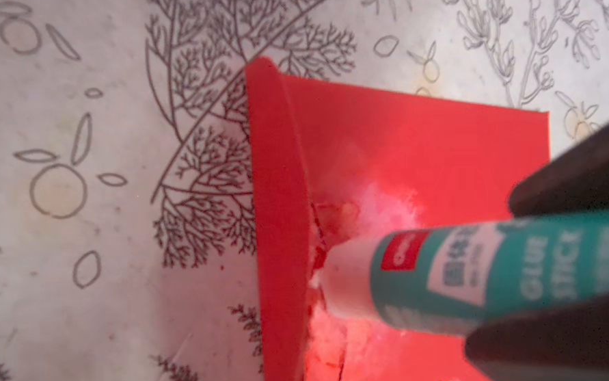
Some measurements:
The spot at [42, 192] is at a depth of 8 centimeters.
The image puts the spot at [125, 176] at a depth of 9 centimeters.
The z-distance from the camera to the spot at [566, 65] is 17 centimeters.
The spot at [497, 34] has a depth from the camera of 15 centimeters.
